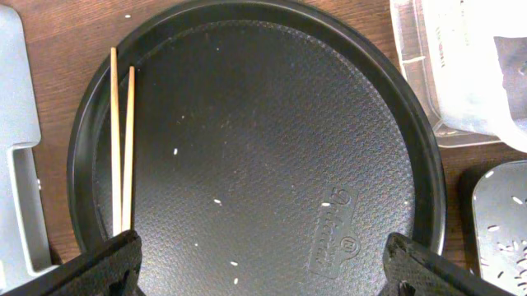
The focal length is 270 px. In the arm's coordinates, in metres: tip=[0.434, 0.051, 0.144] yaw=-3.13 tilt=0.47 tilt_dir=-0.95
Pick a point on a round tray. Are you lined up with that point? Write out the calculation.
Round tray: pixel (288, 169)
Spot straight below the gripper: (308, 180)
Offset right in the image ≈ -0.017 m
Offset up in the image ≈ 0.008 m
Image right, in the arm's axes = (cos(yaw), sin(yaw)) = (cos(-3.13), sin(-3.13)) = (-1.000, -0.012)
Image up, in the arm's axes = (-sin(yaw), cos(yaw)) = (0.012, -1.000)
Move = offset right · image right + offset up · image up = -0.017 · (-1.000, -0.012) + 0.008 · (0.012, -1.000) = (0.017, -0.008) m
Target = tip + move = (0.434, 0.051) + (0.017, -0.008) = (0.451, 0.043) m
Length of the move = √(0.017² + (-0.008)²) = 0.019 m
Lined up (within 0.02 m)? 0.019 < 0.02, so yes
